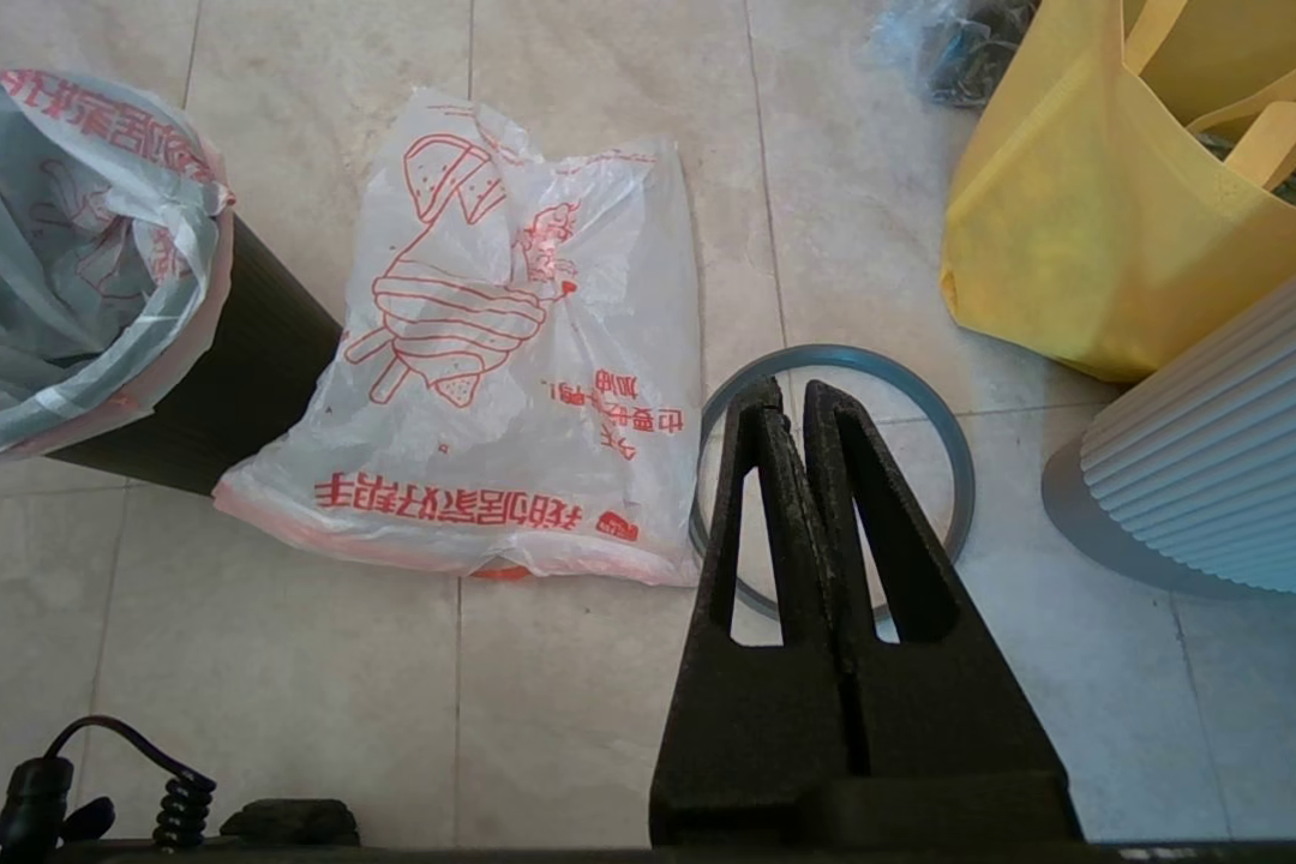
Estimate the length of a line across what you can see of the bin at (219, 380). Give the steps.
Physical size ~ 19.1 cm
Endpoints: (141, 480), (297, 281)
Apparent size = sqrt((297 - 141)**2 + (480 - 281)**2) = 253 px
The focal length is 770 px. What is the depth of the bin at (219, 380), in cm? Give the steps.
Depth = focal length * physical size / apparent size = 770 * 19.1 / 253 = 58.1 cm
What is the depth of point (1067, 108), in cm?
54.8
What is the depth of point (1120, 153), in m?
0.476
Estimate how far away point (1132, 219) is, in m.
0.499
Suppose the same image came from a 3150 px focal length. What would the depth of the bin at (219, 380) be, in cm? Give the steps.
Depth = focal length * physical size / apparent size = 3150 * 19.1 / 253 = 237.8 cm
